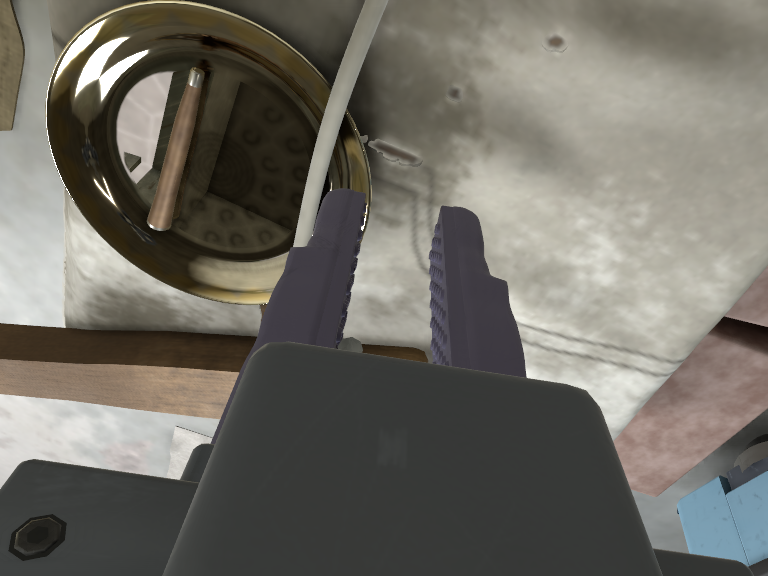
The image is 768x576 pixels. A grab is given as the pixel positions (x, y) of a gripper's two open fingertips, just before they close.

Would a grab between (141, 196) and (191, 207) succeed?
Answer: Yes

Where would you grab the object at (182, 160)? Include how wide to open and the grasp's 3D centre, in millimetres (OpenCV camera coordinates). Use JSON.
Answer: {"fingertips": [[149, 137], [210, 164]], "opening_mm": 32, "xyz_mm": [-103, -69, 295]}

